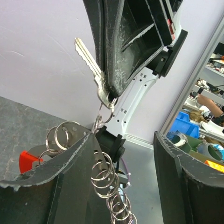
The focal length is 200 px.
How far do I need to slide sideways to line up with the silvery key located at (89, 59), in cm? 2.3 to the left
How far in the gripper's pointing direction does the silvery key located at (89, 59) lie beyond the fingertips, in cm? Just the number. 3.1
